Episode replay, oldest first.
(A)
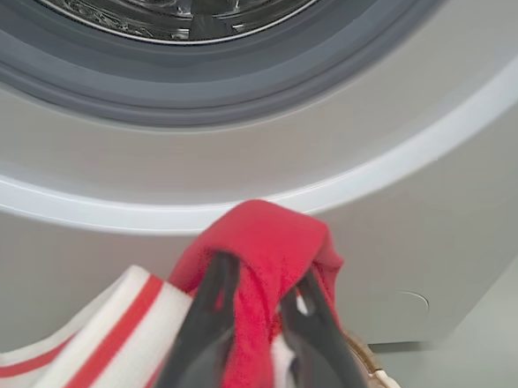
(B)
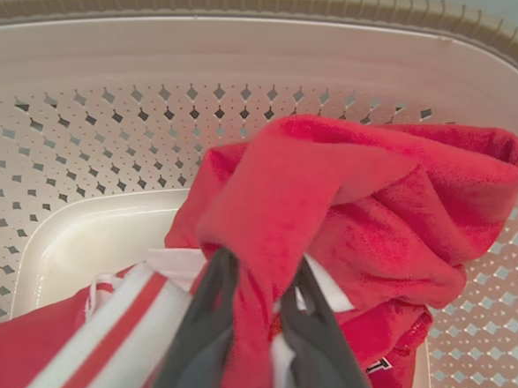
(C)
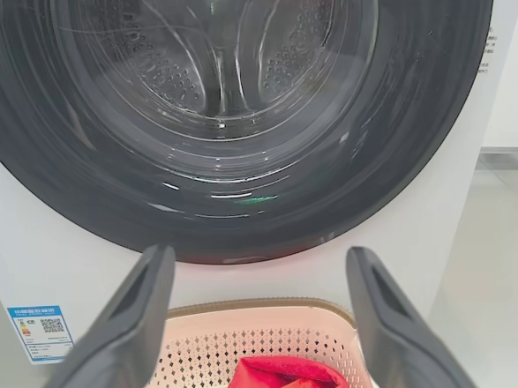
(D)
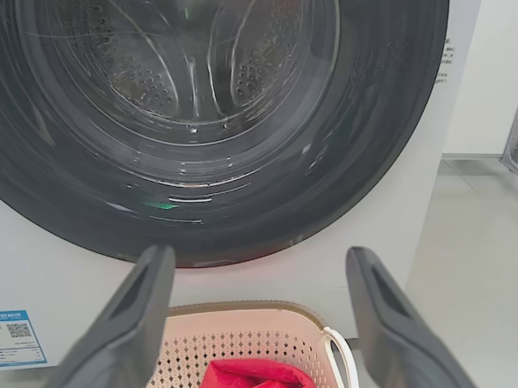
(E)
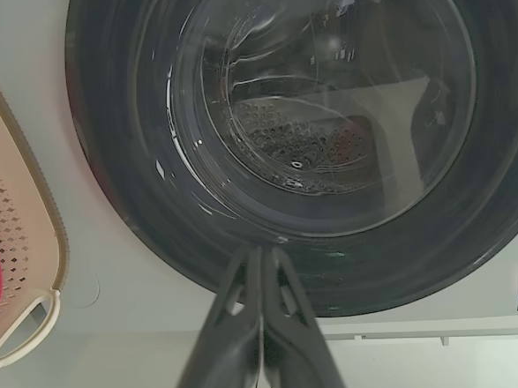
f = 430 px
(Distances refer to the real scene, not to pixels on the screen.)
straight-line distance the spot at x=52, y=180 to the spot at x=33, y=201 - 1.2 in
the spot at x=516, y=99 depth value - 15.1 in
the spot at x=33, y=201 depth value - 18.3 in
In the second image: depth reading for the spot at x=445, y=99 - 6.6 in
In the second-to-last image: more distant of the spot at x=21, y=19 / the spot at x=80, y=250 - the spot at x=80, y=250
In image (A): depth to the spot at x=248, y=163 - 10.7 in
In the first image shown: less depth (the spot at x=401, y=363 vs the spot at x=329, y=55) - the spot at x=329, y=55
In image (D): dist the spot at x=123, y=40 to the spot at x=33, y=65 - 3.5 in
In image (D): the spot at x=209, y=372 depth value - 19.9 in
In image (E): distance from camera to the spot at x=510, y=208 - 16.3 in
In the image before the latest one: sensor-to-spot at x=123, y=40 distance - 17.4 in
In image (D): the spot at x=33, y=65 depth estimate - 16.0 in
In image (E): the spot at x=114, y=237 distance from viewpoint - 19.9 in
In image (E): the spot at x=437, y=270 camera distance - 17.6 in
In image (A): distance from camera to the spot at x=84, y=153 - 10.1 in
